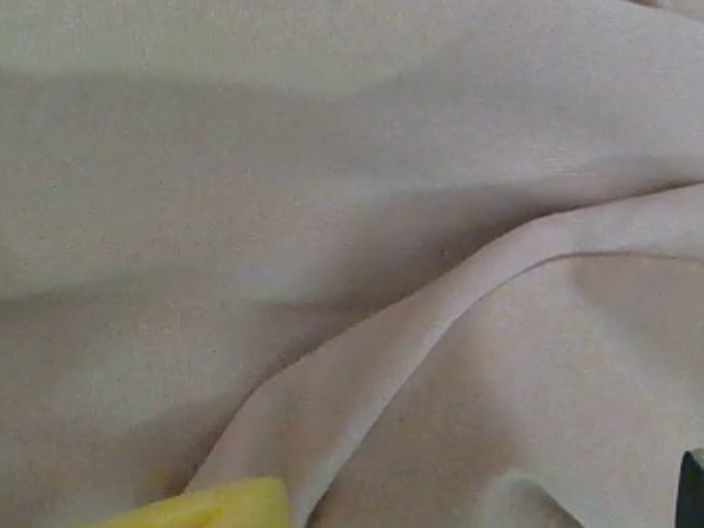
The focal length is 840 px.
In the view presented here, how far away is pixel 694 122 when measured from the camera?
0.557ft

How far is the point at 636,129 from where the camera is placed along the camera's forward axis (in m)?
0.17

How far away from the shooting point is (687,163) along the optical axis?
175 millimetres

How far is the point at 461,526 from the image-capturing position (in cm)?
15.3

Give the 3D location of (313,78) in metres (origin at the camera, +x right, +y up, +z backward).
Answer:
(-0.006, 0.031, -0.138)

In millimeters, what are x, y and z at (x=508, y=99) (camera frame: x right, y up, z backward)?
(29, 30, -151)

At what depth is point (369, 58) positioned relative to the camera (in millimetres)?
139

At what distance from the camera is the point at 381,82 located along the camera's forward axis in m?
0.14

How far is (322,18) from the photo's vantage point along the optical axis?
0.438 ft

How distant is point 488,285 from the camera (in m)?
0.16

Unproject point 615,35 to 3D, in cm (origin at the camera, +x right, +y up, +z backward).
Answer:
(5.0, 4.3, -15.2)

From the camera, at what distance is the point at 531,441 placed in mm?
149

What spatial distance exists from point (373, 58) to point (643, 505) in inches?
3.59
